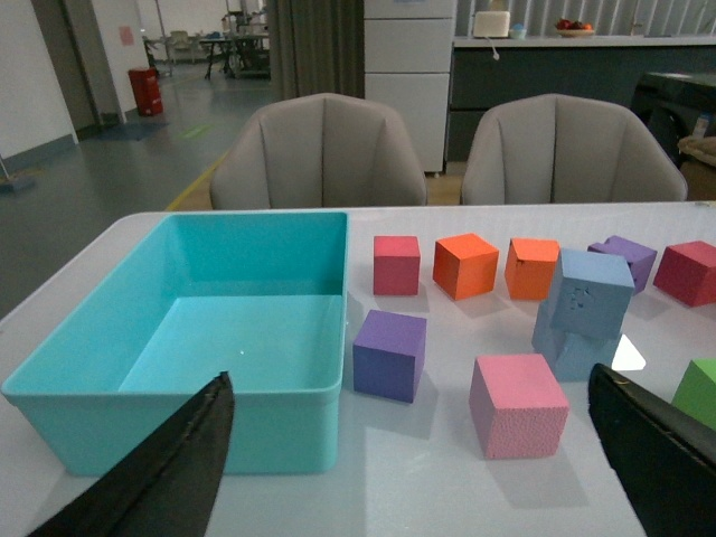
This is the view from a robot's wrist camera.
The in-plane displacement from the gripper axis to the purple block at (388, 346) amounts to 2.0 centimetres right and 19.0 centimetres down.
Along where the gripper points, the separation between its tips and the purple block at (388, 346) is 24.2 centimetres.
